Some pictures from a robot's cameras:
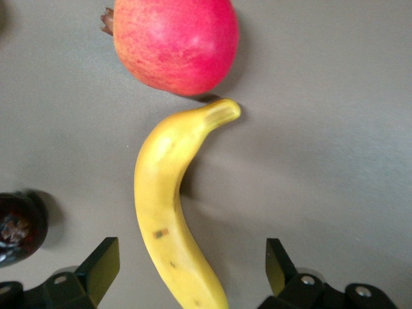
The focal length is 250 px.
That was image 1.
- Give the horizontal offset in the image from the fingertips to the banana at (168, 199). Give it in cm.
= left 1.9
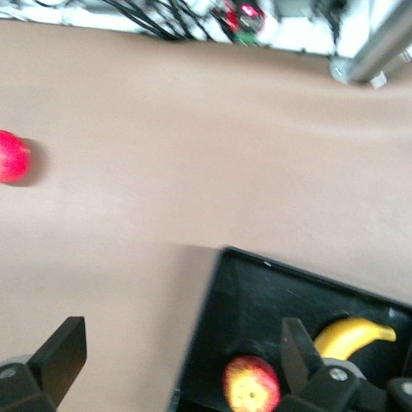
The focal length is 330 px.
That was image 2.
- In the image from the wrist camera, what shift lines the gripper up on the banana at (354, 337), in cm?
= right 20.7, down 13.0
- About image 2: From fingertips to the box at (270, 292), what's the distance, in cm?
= 33.7
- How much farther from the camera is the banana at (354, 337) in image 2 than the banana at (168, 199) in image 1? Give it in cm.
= 24.8
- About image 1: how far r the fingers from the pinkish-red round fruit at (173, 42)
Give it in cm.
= 12.7
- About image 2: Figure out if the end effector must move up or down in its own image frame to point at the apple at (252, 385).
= down
